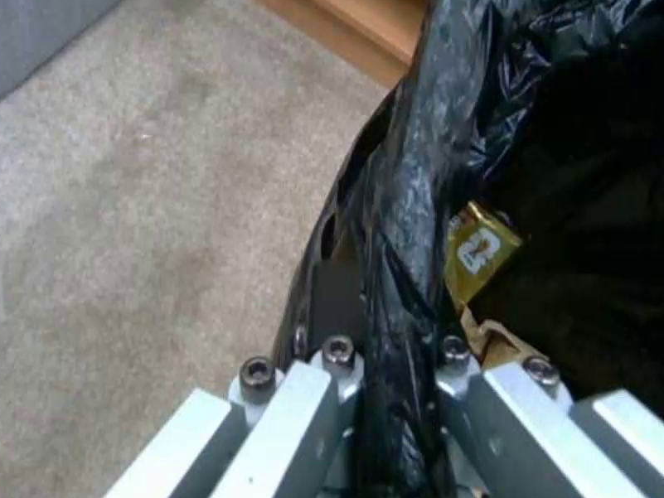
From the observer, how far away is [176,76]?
1.946 feet

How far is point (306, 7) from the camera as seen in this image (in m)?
0.713

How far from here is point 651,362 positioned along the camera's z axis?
0.218 meters

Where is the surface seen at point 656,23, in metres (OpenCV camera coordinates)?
(0.130, -0.068, 0.163)

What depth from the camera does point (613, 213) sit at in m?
0.216

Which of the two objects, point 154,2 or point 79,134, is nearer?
point 79,134

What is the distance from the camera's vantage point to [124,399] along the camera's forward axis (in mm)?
378

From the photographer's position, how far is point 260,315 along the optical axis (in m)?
0.461

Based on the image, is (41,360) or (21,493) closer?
(21,493)

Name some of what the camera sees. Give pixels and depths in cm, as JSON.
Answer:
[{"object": "wrapper", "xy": [478, 249], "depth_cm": 25.7}]

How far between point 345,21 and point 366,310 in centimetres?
66.8

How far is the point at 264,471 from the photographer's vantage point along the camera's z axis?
68mm

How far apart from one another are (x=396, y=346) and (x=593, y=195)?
0.584 ft

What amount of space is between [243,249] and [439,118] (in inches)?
16.17

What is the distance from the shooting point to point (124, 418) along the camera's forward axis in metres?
0.371

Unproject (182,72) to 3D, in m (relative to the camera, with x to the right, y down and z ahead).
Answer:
(-0.221, -0.196, 0.600)

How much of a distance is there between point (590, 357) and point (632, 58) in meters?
0.129

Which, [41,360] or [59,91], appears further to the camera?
[59,91]
